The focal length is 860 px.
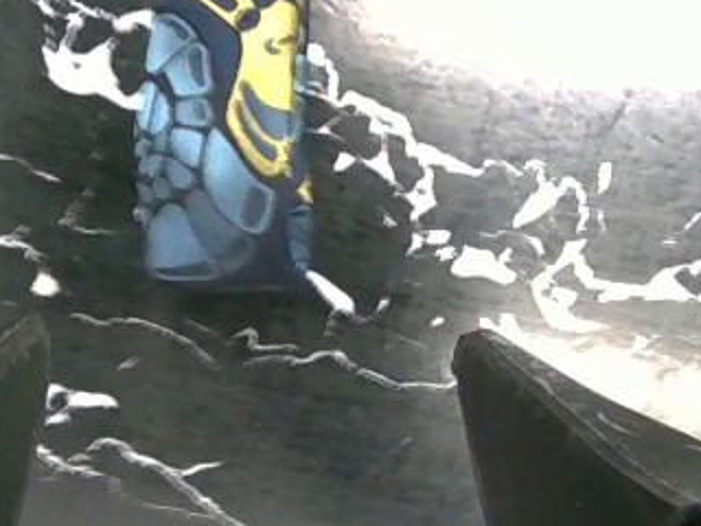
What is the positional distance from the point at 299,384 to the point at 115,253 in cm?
5.8

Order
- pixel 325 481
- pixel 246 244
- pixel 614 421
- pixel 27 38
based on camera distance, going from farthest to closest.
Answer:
1. pixel 325 481
2. pixel 27 38
3. pixel 246 244
4. pixel 614 421

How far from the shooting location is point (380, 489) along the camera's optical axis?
0.227m

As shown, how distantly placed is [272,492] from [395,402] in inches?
1.61

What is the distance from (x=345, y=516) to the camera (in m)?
0.228

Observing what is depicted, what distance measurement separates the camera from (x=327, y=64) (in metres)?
0.204

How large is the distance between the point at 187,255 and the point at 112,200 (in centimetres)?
4.9

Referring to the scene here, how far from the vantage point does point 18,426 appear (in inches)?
5.12

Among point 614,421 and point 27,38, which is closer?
point 614,421

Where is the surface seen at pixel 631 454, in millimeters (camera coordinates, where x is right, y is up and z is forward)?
(30, -20, 95)

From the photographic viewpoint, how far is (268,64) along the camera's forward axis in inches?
6.47

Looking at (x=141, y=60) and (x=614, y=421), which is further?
(x=141, y=60)

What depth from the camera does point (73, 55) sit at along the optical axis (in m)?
0.203

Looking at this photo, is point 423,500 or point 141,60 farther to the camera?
point 423,500

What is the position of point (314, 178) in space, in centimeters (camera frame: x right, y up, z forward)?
(-0.9, 2.1, 21.0)

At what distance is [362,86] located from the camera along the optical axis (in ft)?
0.674

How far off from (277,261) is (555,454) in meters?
0.080

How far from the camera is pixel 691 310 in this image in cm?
21.7

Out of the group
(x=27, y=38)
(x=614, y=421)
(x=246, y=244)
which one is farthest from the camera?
(x=27, y=38)

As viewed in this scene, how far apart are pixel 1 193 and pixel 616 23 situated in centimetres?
15.6

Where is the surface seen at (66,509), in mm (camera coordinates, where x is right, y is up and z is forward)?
(-78, -67, 228)

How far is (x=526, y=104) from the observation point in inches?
8.14

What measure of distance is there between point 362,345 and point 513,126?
65 mm
